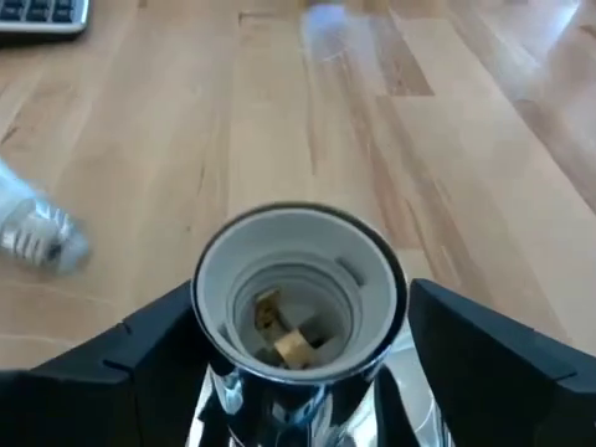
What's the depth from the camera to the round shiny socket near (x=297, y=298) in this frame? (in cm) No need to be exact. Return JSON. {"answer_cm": 11}
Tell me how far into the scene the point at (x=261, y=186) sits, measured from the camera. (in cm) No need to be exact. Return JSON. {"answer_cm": 22}
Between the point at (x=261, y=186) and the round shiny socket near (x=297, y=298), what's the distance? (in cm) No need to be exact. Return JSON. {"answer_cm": 12}
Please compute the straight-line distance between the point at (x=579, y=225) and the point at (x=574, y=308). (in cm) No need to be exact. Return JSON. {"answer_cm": 6}
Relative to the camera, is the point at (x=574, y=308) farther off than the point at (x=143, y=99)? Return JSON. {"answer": false}
